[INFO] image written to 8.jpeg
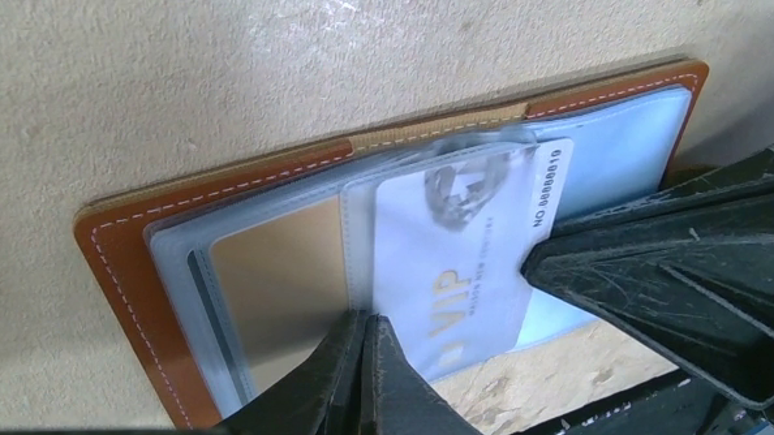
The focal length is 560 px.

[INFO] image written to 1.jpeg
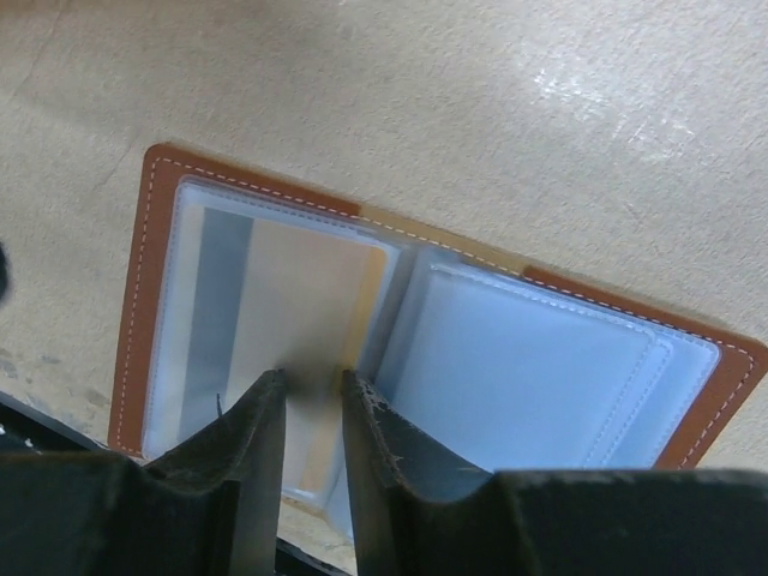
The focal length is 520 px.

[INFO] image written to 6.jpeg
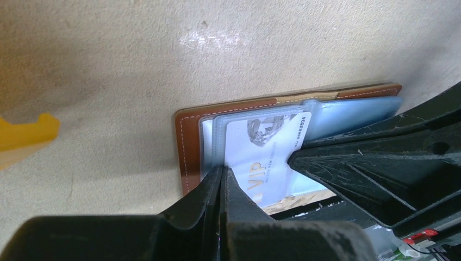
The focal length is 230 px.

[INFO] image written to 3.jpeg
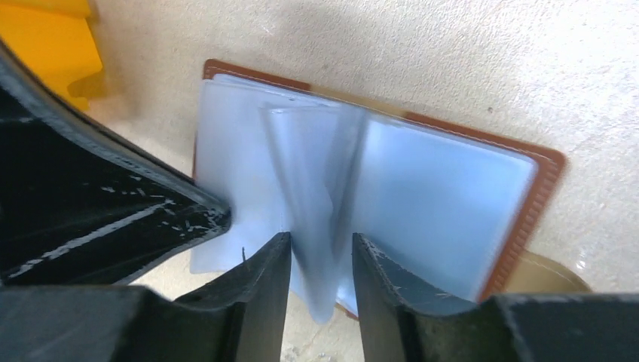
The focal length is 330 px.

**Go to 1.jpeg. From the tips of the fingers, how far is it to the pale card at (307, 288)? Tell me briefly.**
Estimated at 0.029 metres.

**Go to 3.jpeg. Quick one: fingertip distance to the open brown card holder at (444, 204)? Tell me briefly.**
0.056 metres, roughly.

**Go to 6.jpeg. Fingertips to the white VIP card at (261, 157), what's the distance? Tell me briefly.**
Around 0.027 metres to the white VIP card at (261, 157).

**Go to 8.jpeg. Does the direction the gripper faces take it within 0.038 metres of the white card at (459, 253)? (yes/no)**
Yes

